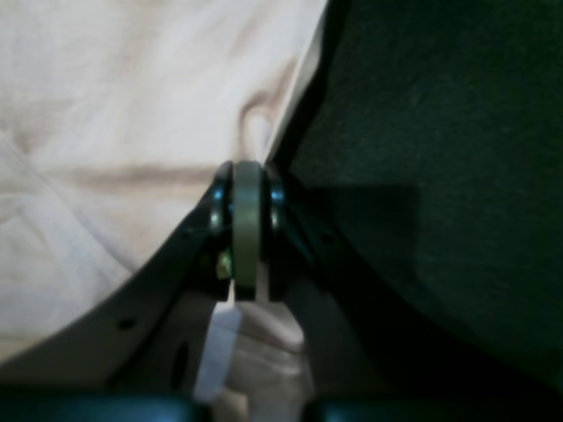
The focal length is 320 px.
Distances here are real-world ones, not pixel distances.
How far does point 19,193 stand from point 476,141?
0.652ft

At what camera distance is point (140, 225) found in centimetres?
13.9

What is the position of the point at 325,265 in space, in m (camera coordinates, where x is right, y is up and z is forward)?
(0.010, -0.012, 0.073)

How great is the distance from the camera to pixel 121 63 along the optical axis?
0.426 ft

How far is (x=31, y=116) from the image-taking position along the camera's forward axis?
137 millimetres

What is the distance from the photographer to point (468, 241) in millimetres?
128

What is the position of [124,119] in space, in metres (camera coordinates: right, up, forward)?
(-0.067, 0.039, 0.132)

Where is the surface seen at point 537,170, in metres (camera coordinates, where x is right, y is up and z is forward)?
(0.091, 0.014, 0.121)

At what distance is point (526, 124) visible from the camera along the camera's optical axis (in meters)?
0.120

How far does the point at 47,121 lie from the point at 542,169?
0.201m

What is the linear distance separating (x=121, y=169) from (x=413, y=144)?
120 mm

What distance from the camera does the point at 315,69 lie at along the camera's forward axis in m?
0.120

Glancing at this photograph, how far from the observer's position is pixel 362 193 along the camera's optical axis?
0.433ft

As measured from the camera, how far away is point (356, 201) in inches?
5.24

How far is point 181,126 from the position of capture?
0.129 meters

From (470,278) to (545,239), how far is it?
28 millimetres

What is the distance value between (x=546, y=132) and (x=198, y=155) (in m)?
0.126

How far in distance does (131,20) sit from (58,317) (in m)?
0.141
